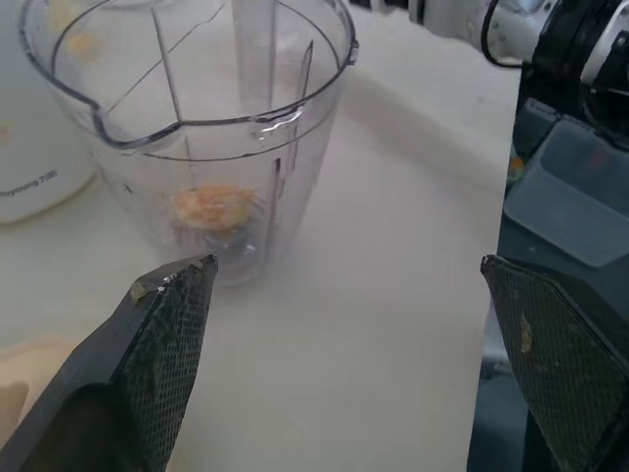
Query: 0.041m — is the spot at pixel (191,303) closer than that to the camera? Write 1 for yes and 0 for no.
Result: 0
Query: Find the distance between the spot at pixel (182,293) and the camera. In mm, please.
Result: Approx. 77mm.
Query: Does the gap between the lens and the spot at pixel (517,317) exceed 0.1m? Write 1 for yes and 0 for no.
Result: 0
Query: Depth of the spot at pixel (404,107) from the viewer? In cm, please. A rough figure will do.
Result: Approx. 42cm.
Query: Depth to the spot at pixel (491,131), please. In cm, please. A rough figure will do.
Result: Approx. 42cm.
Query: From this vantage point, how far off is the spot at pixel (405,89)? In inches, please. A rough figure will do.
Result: Approx. 17in.
